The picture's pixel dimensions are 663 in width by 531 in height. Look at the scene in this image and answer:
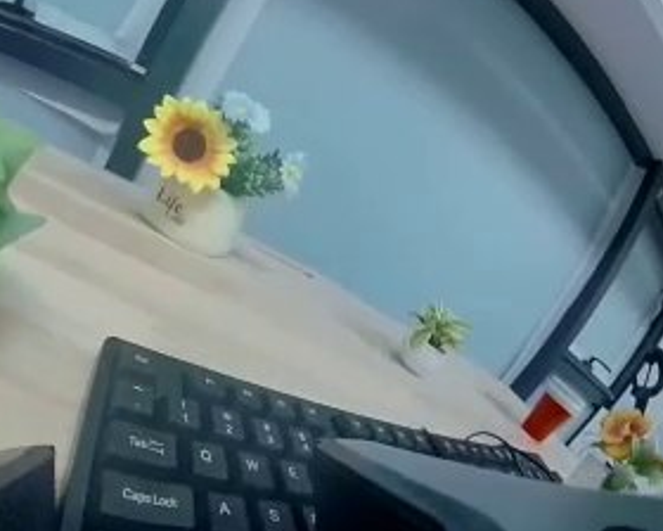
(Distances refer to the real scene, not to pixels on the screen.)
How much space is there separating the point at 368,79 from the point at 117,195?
747 mm

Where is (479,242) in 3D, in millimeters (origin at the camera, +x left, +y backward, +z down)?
(-487, -1211, -72)

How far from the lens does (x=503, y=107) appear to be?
106.2 centimetres

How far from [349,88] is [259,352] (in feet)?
2.683

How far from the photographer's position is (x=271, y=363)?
0.280 metres

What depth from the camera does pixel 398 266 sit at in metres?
1.143

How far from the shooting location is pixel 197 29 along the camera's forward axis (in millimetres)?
660

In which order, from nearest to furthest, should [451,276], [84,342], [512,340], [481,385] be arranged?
1. [84,342]
2. [481,385]
3. [451,276]
4. [512,340]

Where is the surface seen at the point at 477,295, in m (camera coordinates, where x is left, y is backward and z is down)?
(-0.513, -1.294, 0.101)

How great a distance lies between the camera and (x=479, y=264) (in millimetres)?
1244

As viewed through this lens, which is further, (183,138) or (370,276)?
(370,276)

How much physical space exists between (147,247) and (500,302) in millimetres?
1315

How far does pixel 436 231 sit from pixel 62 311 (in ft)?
3.579

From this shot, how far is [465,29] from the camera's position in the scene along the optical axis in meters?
0.941

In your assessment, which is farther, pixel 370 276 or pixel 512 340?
pixel 512 340

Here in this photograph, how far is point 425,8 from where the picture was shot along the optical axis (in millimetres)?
884

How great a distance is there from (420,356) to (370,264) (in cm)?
64.2

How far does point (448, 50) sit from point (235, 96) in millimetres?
825

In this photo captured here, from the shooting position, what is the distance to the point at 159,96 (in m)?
0.679

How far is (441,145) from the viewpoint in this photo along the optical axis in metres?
1.040

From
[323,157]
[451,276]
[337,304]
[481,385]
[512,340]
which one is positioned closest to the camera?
[337,304]

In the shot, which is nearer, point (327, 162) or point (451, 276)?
point (327, 162)

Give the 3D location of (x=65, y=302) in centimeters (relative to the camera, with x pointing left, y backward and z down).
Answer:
(16.2, -17.7, 2.4)
